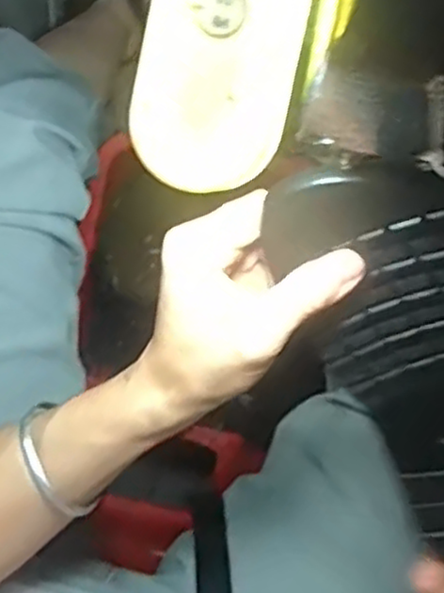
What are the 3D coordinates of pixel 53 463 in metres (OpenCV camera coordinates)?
(-0.084, 0.079, 0.372)

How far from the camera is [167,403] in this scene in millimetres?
343

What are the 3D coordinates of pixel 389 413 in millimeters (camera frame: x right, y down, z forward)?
(85, 56, 379)

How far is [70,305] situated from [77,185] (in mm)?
100

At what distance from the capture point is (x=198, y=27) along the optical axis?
0.151 meters

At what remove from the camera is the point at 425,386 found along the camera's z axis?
1.210ft

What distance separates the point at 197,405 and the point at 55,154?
0.991 ft

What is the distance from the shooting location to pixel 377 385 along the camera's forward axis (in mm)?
369

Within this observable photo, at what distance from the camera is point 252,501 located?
0.602 m

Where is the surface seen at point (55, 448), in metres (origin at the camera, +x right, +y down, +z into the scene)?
(-0.083, 0.071, 0.370)

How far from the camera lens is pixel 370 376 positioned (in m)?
0.366

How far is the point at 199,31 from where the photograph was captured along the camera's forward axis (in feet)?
0.498

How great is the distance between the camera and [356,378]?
0.367 meters

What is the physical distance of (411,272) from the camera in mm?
322

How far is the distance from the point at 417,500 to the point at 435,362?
90mm
